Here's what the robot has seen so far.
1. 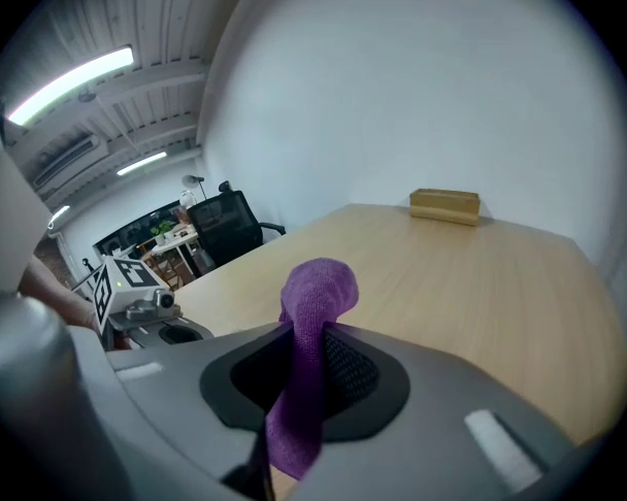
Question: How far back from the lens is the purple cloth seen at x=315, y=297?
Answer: About 0.11 m from the camera.

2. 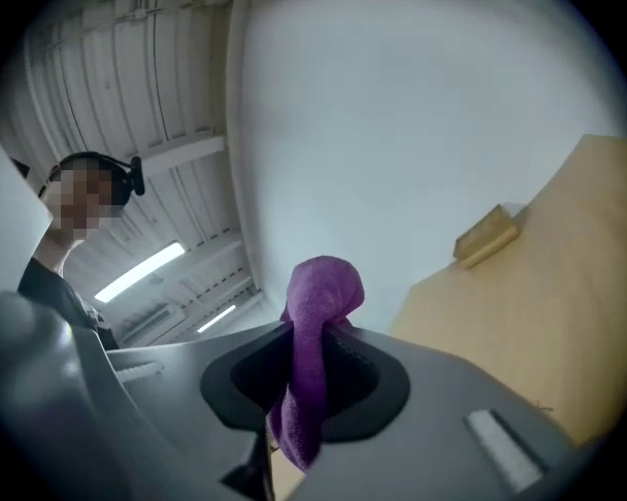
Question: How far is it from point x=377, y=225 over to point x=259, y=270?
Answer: I get 2.84 m.

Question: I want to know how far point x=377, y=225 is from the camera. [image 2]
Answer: About 0.76 m.

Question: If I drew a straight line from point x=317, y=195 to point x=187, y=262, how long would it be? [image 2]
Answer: Best guess: 2.24 m.

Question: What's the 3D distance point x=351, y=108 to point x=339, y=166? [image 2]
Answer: Close to 0.28 m.

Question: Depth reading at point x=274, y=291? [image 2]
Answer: About 3.17 m from the camera.

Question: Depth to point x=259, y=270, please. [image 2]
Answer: It's about 3.13 m away.

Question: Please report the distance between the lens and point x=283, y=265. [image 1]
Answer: Close to 0.41 m.

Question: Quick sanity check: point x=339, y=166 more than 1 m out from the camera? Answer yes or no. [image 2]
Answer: No.

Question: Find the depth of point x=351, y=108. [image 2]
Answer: 0.51 m or so.

